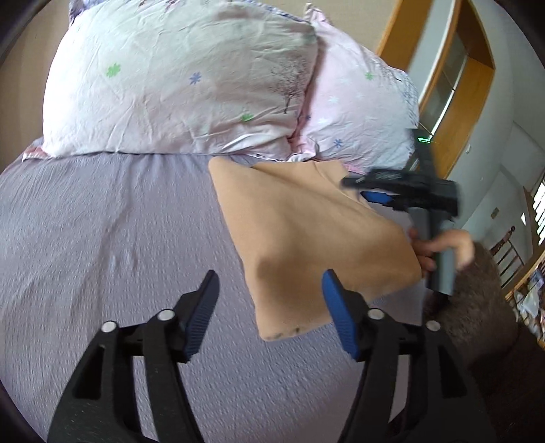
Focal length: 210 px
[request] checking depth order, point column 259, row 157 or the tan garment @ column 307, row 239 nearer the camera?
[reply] That would be the tan garment @ column 307, row 239.
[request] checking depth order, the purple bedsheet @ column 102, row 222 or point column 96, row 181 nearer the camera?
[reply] That would be the purple bedsheet @ column 102, row 222.
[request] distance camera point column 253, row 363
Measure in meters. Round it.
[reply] The depth is 0.13 meters.
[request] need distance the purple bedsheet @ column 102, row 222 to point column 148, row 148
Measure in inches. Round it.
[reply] Estimated: 6 inches.
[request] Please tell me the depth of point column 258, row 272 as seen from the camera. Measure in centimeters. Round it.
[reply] Approximately 15 centimeters.
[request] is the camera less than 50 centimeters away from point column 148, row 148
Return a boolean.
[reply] True
